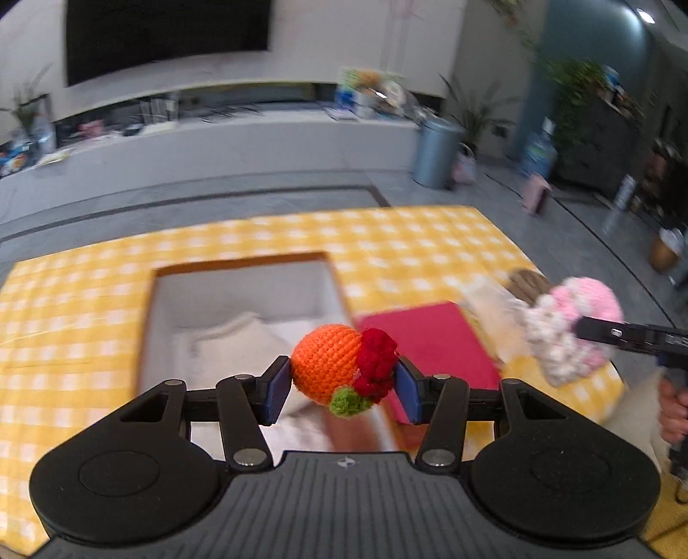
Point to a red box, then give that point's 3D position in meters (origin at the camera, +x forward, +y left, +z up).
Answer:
(430, 340), at (0.306, -0.084, -0.052)

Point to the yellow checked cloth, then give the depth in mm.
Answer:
[409,240], 619 mm

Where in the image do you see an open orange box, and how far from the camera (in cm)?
(241, 264), 36.1 cm

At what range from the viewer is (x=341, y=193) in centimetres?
158.1

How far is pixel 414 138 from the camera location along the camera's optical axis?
1756mm

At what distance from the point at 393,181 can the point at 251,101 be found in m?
0.966

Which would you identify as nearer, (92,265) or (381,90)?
(92,265)

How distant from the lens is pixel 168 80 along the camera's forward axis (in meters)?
1.301

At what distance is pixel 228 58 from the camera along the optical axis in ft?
4.402

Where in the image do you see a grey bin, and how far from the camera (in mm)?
(434, 152), 1655 mm

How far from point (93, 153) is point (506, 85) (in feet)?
9.045

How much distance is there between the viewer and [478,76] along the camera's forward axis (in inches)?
69.51

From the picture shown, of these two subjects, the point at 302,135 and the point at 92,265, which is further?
the point at 302,135

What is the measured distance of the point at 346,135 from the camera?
164.9 cm

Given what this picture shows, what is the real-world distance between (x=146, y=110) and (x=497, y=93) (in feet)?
7.716

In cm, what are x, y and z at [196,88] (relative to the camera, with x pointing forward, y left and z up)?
(140.7, 83.6, 111.5)

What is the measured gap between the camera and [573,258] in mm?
1486

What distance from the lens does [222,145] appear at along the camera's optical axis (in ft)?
4.854

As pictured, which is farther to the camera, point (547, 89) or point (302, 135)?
point (547, 89)

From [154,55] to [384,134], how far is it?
1.383 m

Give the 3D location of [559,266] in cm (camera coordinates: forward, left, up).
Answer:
(139.5, -110.8, 10.6)
